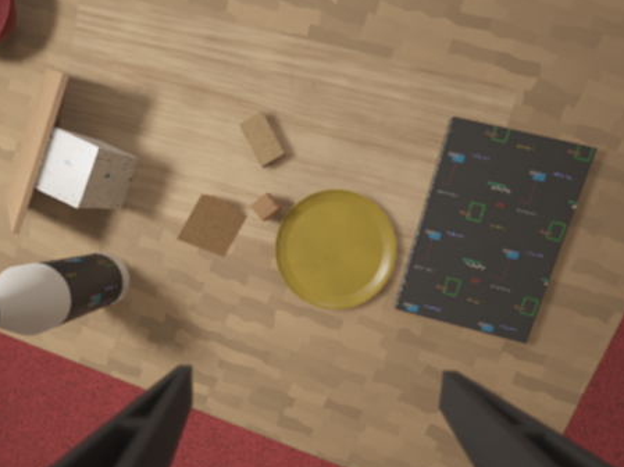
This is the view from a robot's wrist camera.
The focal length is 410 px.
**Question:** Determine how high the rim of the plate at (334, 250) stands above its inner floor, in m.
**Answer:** 0.008 metres

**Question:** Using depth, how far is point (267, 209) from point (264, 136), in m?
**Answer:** 0.080 metres

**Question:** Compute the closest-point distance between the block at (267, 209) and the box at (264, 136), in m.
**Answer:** 0.029 metres

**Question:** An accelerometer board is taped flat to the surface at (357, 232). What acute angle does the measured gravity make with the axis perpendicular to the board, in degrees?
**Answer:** 0°

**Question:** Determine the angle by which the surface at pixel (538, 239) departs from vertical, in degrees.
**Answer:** 90°

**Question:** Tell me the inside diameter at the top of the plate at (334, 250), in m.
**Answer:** 0.134 metres

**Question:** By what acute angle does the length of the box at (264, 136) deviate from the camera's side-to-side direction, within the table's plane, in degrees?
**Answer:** 61°

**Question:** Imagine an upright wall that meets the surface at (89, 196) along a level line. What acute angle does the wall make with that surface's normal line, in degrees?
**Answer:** 89°

